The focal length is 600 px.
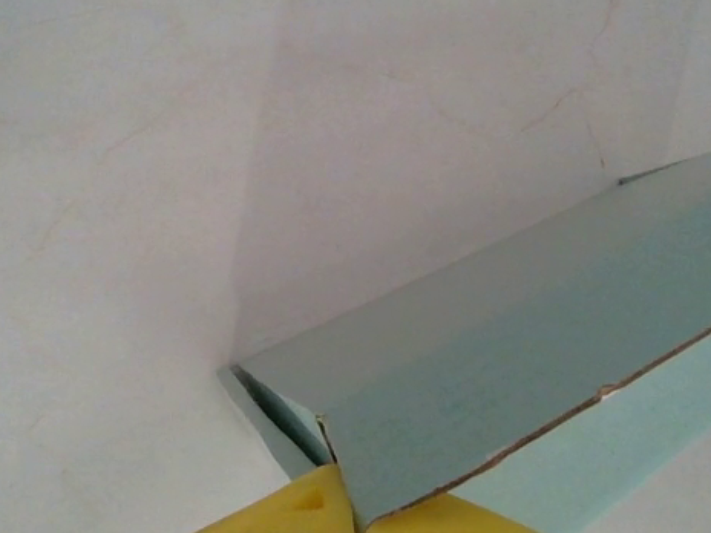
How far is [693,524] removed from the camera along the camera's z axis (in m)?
0.29

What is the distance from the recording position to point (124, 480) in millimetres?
210

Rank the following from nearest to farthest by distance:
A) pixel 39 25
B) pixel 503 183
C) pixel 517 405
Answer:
pixel 517 405
pixel 39 25
pixel 503 183

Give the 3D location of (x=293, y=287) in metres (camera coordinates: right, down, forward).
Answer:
(-0.024, 0.008, 0.231)

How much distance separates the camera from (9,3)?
20.6cm

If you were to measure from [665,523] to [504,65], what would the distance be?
22.6cm

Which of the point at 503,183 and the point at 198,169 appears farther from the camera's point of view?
the point at 503,183

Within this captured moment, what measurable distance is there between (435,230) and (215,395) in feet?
0.36

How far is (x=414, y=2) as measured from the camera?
25.2cm

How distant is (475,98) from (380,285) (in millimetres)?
91

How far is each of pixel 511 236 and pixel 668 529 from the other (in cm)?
16.2

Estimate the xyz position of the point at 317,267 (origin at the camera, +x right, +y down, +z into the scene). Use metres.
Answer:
(-0.015, 0.000, 0.234)

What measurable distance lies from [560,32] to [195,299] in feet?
0.65

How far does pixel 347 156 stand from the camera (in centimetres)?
24.0

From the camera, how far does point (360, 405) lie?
0.350 ft

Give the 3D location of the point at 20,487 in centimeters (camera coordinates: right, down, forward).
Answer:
(-11.3, 7.5, 20.0)

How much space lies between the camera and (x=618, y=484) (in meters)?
0.27

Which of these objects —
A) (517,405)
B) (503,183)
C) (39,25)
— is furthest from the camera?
(503,183)

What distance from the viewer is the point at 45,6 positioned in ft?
0.69

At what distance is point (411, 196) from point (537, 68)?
3.38 inches

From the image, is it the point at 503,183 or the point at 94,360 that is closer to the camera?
the point at 94,360

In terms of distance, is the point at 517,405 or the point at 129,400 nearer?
the point at 517,405

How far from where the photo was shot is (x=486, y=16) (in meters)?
0.26
